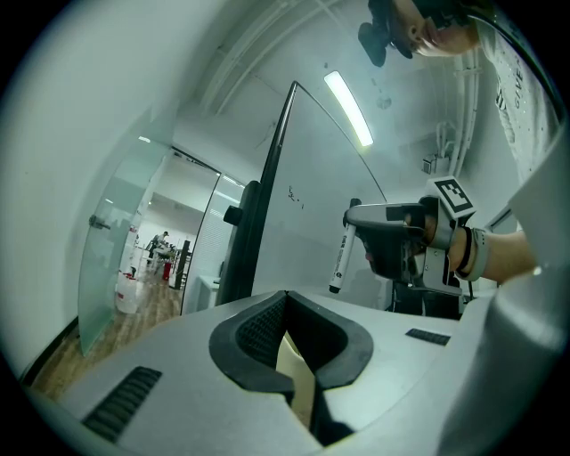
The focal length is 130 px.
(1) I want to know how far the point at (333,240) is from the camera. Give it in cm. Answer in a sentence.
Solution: The z-distance from the camera to the point at (333,240) is 34 cm.
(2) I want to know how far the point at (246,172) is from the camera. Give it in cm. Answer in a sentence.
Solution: The z-distance from the camera to the point at (246,172) is 238 cm.
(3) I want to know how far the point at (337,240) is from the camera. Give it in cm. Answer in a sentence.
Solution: The z-distance from the camera to the point at (337,240) is 35 cm.
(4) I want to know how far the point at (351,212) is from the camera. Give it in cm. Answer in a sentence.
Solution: The z-distance from the camera to the point at (351,212) is 18 cm.
